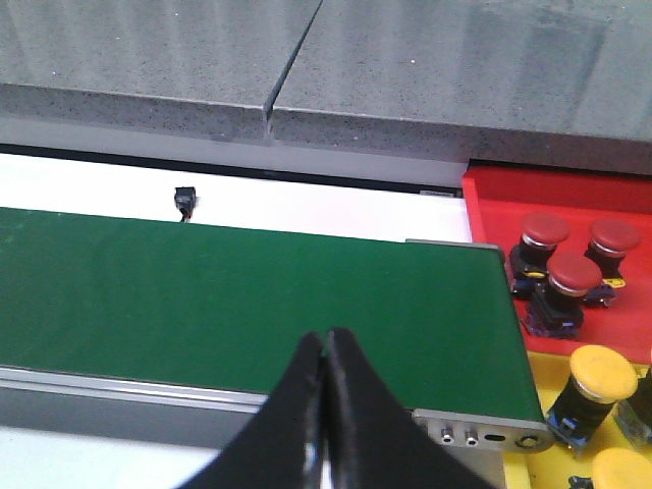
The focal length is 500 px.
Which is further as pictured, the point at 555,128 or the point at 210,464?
the point at 555,128

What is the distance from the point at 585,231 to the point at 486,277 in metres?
0.218

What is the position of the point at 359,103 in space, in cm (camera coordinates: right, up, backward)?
(3.9, 13.9, -54.0)

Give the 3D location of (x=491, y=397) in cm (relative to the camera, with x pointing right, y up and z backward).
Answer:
(10.0, -9.8, -29.9)

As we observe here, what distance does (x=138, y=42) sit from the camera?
2.123 ft

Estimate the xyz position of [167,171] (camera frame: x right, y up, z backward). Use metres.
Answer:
(-0.183, 0.072, -0.594)

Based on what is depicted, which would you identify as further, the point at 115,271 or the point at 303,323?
the point at 115,271

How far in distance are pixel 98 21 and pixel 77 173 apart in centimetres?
25.2

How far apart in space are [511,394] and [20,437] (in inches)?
12.75

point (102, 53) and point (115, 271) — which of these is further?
point (102, 53)

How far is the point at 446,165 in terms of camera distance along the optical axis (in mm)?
557

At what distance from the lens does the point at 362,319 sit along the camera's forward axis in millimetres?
342

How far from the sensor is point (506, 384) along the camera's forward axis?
0.306m

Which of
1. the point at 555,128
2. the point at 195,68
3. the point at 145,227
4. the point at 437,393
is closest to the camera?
the point at 437,393

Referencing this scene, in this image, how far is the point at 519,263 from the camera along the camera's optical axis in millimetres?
436

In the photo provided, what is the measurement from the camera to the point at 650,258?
0.498m

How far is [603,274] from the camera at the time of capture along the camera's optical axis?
0.421 meters

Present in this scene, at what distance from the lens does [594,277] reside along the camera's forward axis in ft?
1.205

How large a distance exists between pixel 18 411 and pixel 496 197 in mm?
485

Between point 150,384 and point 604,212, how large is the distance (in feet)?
1.635

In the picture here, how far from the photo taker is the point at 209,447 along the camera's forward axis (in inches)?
13.44

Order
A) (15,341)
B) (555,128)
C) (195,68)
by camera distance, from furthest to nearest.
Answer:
(195,68), (555,128), (15,341)

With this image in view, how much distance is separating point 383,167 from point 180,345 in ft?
1.082
